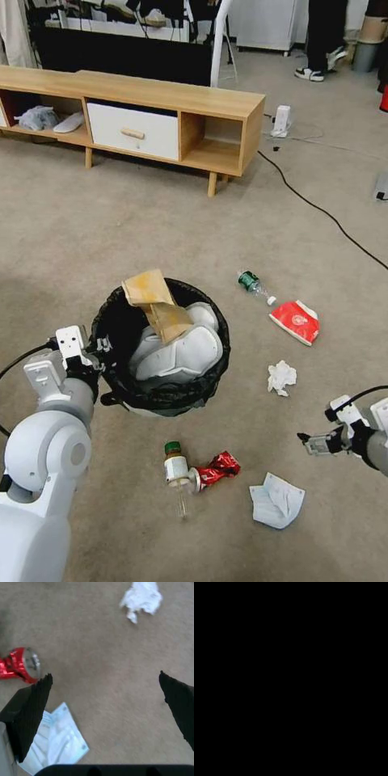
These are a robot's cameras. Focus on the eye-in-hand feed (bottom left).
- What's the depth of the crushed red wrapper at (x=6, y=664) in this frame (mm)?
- 256 millimeters
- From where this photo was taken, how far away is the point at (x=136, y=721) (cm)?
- 28.8 centimeters
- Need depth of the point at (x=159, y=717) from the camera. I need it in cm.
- 29.2 centimeters
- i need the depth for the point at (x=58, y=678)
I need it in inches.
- 11.7 inches
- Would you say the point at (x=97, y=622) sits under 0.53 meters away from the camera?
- yep
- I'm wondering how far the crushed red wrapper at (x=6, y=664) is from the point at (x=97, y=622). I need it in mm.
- 210 millimeters
